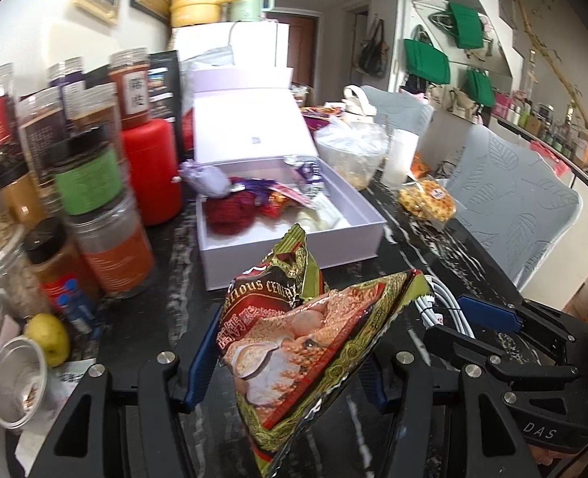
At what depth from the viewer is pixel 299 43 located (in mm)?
2991

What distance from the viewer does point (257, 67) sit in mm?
454

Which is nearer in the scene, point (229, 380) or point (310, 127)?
point (229, 380)

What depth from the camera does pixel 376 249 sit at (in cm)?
32.3

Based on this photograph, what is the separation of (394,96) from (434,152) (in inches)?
64.65

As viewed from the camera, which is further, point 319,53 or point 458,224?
point 319,53

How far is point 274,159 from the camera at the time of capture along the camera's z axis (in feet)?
1.395

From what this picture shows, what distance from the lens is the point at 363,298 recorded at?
0.075 metres

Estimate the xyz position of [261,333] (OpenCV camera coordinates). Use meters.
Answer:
(-0.011, 0.032, 0.078)

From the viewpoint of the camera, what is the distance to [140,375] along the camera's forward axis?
6.0 cm

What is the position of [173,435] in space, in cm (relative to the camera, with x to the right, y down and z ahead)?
(-2.9, 4.8, 4.1)

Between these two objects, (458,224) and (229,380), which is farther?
(458,224)

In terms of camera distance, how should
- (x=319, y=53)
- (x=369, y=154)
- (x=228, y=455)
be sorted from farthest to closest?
(x=319, y=53), (x=369, y=154), (x=228, y=455)

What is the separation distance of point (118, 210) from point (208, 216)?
0.428 feet

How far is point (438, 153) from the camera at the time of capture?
81.07 inches

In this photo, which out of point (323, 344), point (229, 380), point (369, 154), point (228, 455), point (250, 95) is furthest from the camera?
point (250, 95)

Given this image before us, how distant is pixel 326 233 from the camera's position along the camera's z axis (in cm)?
27.1

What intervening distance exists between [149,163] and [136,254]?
13.6 centimetres

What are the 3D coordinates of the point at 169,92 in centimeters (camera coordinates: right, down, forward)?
(-22.1, -26.6, 35.0)

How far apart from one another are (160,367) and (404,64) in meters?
2.276

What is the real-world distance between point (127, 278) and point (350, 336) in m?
0.253

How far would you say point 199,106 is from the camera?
0.435 meters

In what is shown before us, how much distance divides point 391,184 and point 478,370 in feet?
1.621
